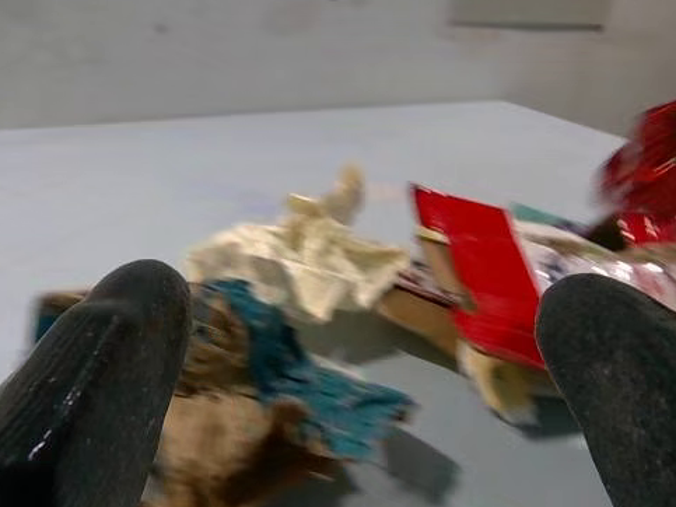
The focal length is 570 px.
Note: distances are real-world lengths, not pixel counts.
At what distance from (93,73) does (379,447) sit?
31.84 inches

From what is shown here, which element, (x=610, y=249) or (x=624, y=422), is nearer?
(x=624, y=422)

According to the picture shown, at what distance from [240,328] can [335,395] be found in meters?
0.044

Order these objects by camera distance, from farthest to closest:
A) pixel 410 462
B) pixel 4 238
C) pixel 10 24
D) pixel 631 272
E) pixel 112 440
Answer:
pixel 10 24
pixel 4 238
pixel 631 272
pixel 410 462
pixel 112 440

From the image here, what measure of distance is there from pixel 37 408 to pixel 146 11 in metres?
0.890

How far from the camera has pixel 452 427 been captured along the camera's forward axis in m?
0.223

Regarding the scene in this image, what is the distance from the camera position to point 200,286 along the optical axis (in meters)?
0.214

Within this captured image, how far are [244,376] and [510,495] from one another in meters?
0.103

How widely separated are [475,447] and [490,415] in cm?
2.0

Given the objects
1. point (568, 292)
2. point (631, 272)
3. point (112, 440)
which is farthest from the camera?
point (631, 272)

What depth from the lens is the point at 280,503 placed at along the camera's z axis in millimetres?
189

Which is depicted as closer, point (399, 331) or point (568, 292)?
point (568, 292)

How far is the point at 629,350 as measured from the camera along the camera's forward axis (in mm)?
78

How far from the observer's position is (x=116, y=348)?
70 millimetres

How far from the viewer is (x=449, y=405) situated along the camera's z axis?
23.5 centimetres

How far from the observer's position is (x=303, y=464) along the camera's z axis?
178 mm

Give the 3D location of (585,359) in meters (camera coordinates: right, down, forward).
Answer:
(0.038, 0.016, 0.089)

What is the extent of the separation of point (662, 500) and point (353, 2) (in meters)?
0.878

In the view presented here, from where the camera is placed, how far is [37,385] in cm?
6.2

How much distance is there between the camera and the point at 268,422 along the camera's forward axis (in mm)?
171

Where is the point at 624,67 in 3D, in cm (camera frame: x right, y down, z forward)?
(50.3, -32.5, 100.2)

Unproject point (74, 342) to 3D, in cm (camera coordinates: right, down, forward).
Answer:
(-3.2, 1.1, 6.9)

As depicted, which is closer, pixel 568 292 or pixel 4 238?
pixel 568 292
